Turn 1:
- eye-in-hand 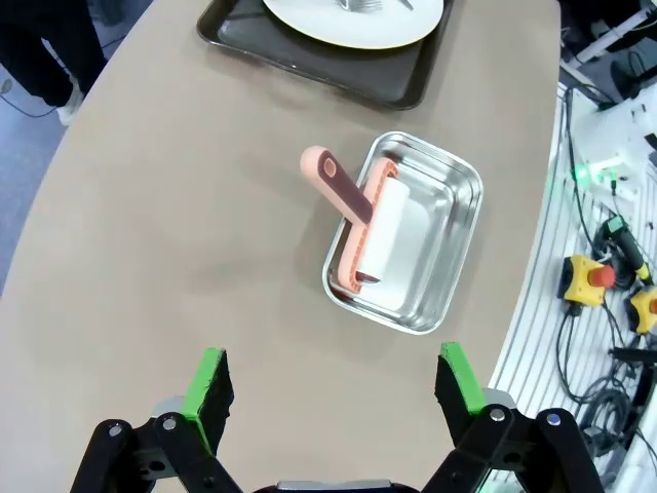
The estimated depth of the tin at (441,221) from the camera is 41.4 cm.
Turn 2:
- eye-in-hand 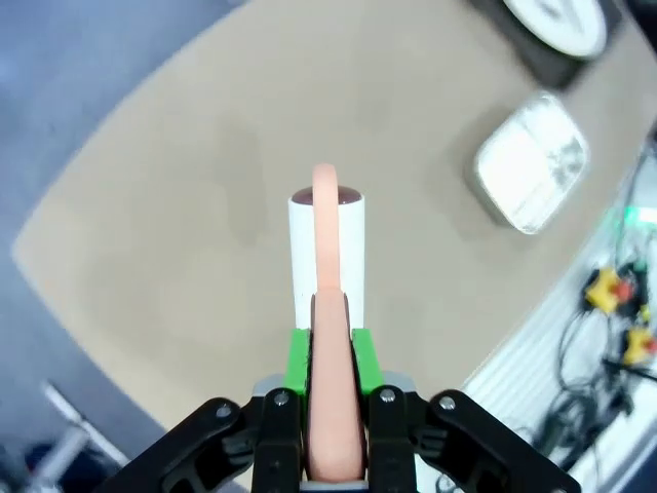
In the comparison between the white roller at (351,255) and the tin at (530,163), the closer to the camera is the white roller.
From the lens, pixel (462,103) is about 46.3 cm away.
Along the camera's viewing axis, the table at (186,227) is 42.5 cm out.
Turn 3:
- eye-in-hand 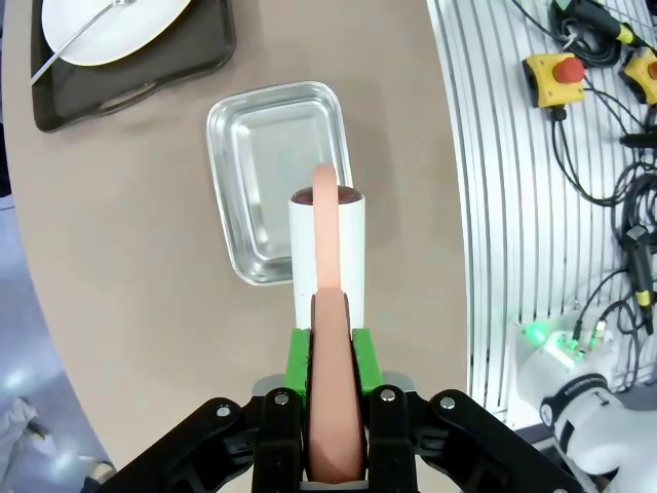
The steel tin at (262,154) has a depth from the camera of 36.0 cm.
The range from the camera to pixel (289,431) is 9.2 cm.
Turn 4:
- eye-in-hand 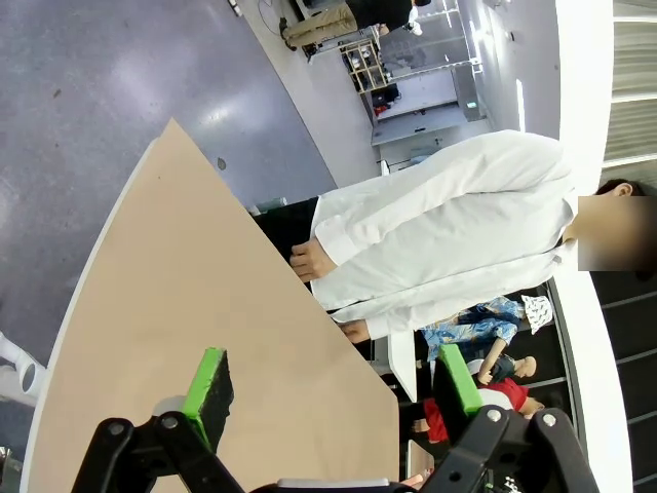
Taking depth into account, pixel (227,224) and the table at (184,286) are 12.6 cm apart.
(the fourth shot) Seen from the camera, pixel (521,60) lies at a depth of 358.7 cm.
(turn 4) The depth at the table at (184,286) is 36.9 cm.
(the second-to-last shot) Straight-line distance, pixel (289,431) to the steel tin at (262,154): 30.9 cm.
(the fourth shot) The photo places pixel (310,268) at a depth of 69.0 cm.
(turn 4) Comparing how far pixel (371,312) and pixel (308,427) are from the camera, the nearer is pixel (308,427).
